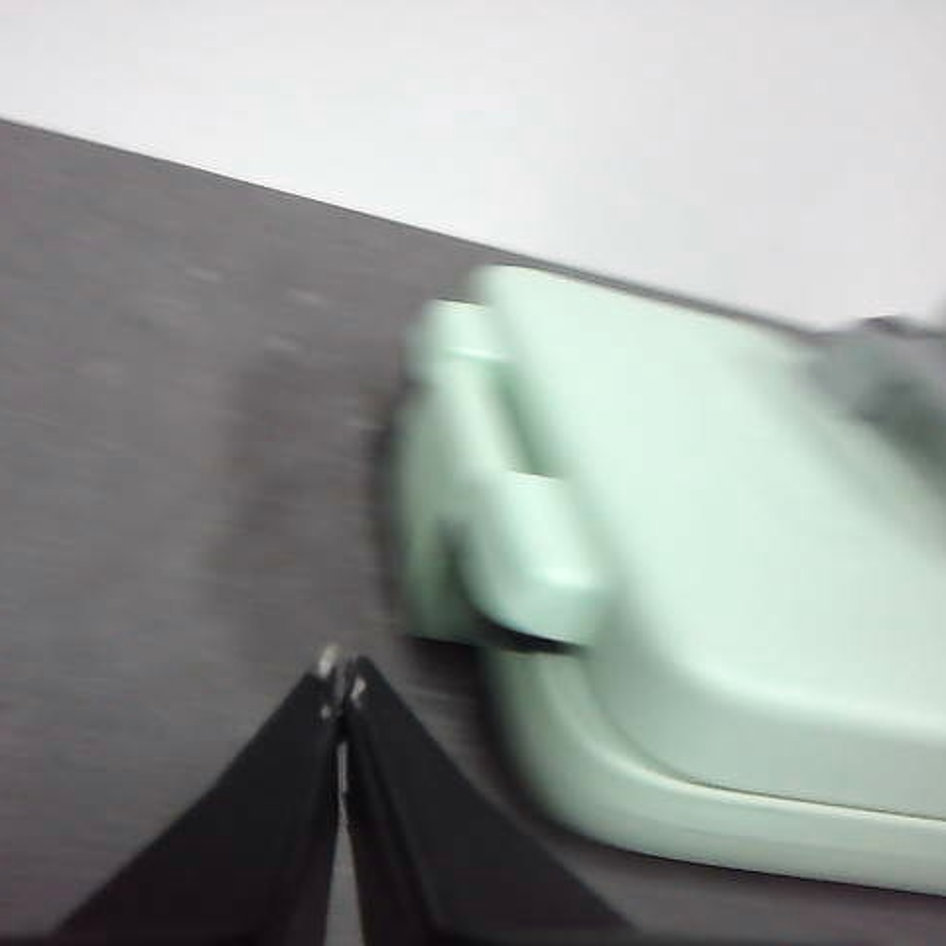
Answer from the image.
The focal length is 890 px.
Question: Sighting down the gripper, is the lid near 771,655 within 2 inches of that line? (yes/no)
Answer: No.

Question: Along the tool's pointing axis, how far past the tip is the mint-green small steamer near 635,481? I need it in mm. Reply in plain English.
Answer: Along the gripper's pointing direction, the mint-green small steamer near 635,481 lies ahead of the fingertips by 143 millimetres.

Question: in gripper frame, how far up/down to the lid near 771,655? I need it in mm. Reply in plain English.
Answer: For the arm to point straight at the lid near 771,655, its up/down shift in the gripper's frame is 46 millimetres down.

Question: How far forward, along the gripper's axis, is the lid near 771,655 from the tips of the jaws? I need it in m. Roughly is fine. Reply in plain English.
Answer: For the fingertips to be even with the lid near 771,655, the arm must advance 0.08 metres.

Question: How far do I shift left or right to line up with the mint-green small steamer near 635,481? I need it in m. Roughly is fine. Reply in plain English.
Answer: Taken left-right from the claw, the mint-green small steamer near 635,481 is located 0.09 metres right.

